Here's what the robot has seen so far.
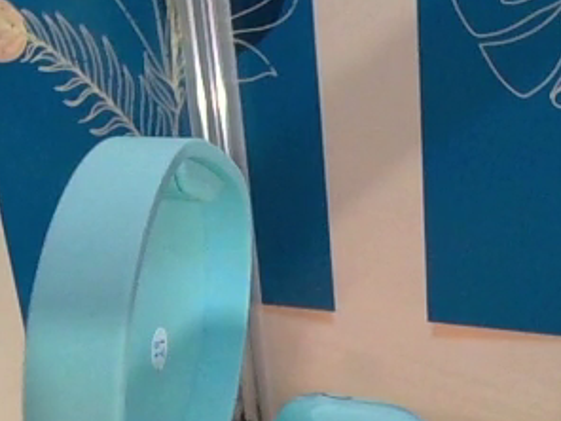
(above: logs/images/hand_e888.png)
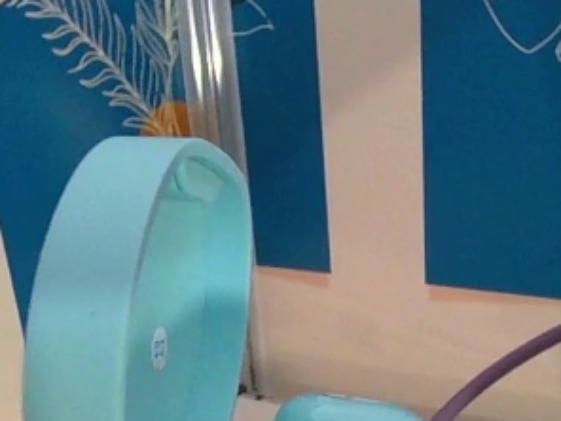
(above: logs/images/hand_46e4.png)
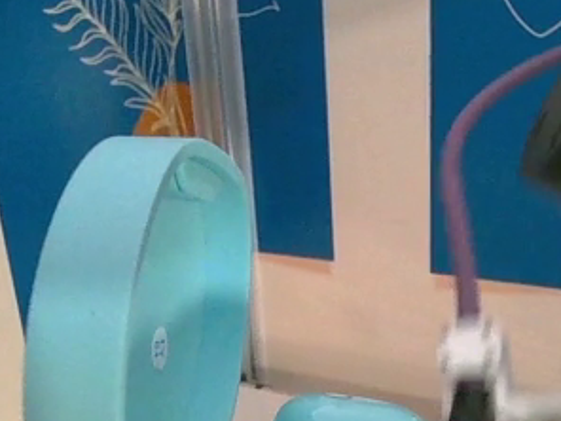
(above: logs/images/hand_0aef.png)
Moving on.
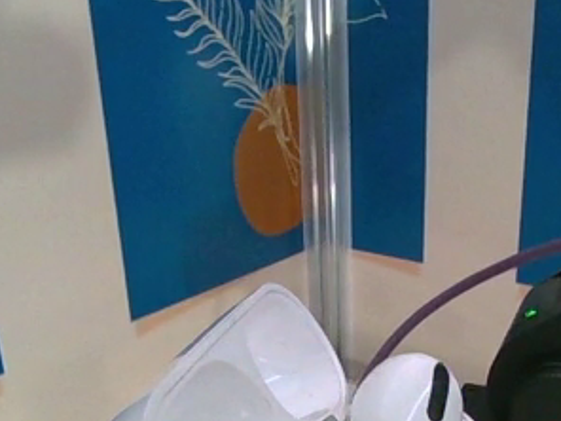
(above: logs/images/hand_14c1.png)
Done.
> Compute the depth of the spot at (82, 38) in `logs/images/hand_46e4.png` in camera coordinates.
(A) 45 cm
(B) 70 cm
(B) 70 cm
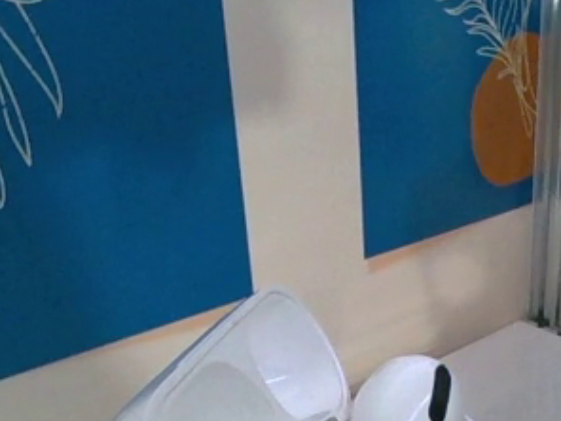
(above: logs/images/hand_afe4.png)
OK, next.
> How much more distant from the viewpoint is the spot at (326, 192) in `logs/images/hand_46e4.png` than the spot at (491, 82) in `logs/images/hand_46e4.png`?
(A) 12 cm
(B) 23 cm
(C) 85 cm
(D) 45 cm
(A) 12 cm
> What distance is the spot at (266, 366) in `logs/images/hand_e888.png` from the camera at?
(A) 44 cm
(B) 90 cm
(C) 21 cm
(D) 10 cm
(B) 90 cm
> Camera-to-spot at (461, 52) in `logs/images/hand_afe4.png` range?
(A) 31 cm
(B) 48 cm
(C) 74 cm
(C) 74 cm
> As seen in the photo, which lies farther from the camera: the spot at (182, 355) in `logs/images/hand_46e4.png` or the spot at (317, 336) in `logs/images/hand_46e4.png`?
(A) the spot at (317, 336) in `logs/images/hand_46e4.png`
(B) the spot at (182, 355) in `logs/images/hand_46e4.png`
(A) the spot at (317, 336) in `logs/images/hand_46e4.png`
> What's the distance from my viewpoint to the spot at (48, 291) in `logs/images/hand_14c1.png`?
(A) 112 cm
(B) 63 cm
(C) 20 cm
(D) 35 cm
(B) 63 cm
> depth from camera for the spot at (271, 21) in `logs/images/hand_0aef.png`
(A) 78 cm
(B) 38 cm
(A) 78 cm
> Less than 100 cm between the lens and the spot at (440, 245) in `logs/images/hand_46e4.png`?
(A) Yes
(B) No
(A) Yes
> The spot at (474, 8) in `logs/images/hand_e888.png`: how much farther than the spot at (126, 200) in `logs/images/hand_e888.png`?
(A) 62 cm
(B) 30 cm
(A) 62 cm
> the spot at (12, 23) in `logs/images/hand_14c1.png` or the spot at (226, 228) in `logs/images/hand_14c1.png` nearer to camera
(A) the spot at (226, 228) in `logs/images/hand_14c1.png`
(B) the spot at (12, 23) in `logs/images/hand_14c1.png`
(B) the spot at (12, 23) in `logs/images/hand_14c1.png`
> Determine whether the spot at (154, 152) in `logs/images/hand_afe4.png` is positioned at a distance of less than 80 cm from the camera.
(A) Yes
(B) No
(A) Yes
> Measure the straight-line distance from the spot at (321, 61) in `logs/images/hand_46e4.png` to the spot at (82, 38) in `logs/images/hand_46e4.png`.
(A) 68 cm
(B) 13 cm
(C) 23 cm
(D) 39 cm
(C) 23 cm
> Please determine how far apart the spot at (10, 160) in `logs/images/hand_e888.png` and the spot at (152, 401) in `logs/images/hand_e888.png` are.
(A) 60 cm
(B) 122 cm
(A) 60 cm
